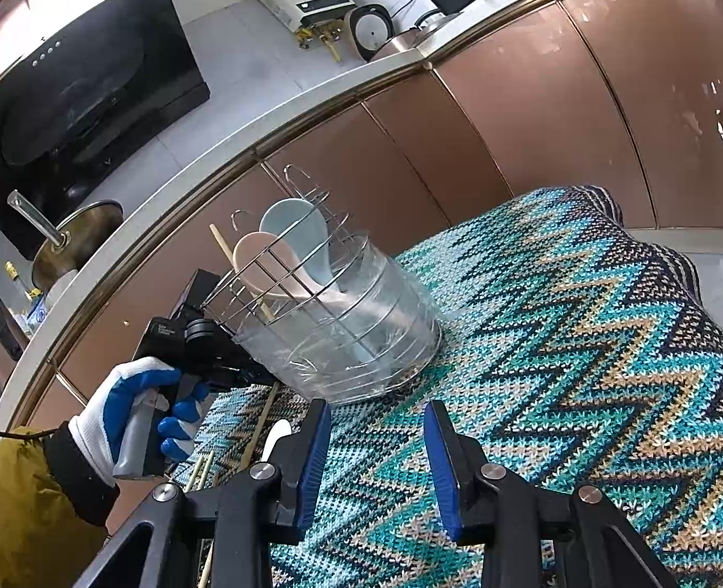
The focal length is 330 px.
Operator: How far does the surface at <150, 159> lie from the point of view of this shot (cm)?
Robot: 94.8 cm or so.
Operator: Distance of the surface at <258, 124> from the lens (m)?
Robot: Roughly 0.582 m from the viewpoint.
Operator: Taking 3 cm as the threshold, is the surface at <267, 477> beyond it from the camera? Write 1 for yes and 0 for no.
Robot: 1
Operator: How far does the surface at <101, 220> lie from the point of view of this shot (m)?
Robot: Somewhere near 0.611 m.
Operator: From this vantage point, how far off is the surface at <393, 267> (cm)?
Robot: That's 21.9 cm.
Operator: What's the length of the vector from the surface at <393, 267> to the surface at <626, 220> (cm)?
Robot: approx 87.1 cm
